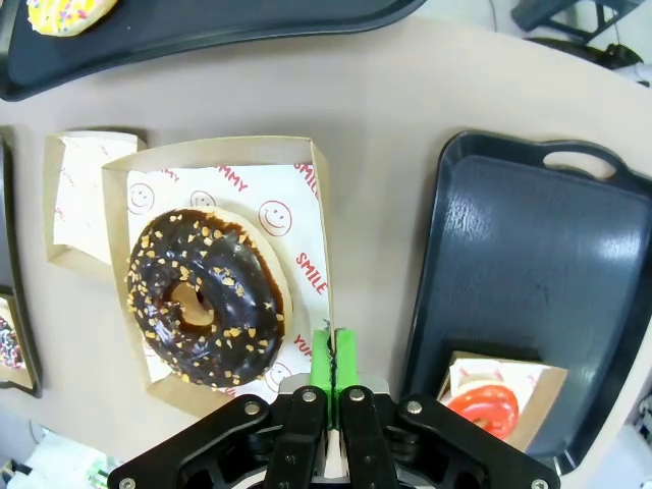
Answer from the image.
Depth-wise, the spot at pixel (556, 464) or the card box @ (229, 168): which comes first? card box @ (229, 168)
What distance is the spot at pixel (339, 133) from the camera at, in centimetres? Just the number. 30.3
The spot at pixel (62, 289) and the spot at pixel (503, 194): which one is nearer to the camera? spot at pixel (503, 194)
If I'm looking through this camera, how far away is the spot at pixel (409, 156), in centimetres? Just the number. 30.4
